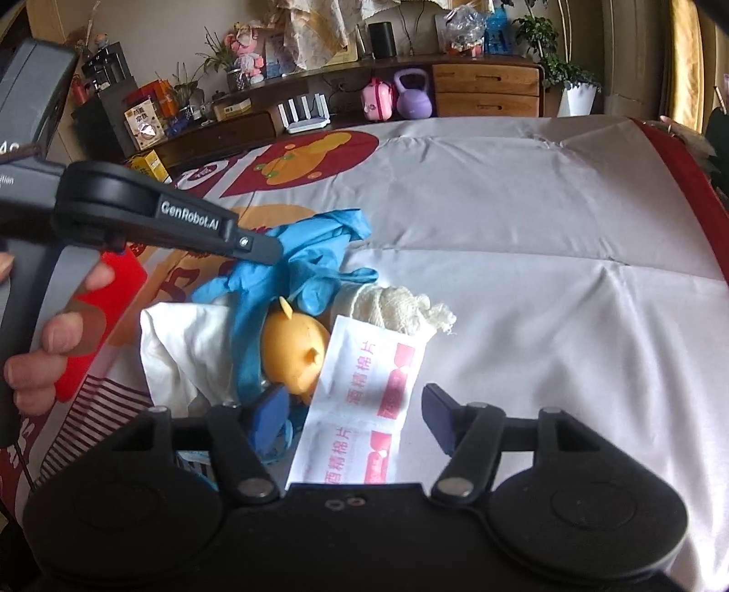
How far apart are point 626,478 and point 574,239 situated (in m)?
0.269

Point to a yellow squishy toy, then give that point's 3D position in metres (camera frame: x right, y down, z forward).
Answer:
(291, 350), at (-0.030, 0.018, 0.152)

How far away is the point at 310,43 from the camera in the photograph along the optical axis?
1369 millimetres

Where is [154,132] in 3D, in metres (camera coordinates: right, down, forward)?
(-1.352, -1.188, 1.739)

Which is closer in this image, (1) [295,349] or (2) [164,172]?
(1) [295,349]

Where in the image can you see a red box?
[105,310]

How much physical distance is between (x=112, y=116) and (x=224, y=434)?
8.471 ft

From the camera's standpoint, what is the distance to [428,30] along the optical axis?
4.280 ft

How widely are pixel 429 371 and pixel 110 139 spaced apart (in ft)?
8.565

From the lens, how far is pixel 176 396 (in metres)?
0.207

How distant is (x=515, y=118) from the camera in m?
0.475

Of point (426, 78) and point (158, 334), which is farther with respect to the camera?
point (426, 78)

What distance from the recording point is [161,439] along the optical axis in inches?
2.65

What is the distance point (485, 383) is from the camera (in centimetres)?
18.5

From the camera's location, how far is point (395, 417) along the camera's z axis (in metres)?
0.140

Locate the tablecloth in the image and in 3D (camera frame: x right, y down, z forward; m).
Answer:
(546, 273), at (0.144, -0.029, 0.229)

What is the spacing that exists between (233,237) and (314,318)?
0.056 meters

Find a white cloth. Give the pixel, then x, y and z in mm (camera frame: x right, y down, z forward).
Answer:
[182, 345], at (-117, 23, 205)

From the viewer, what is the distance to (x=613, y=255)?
23.3cm

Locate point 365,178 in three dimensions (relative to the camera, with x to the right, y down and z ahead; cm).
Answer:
(1.0, -15.8, 38.6)

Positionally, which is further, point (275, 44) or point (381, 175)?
point (275, 44)

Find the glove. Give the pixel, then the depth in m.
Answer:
(315, 254), 0.214 m

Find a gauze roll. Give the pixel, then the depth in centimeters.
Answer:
(391,310), 17.7 centimeters
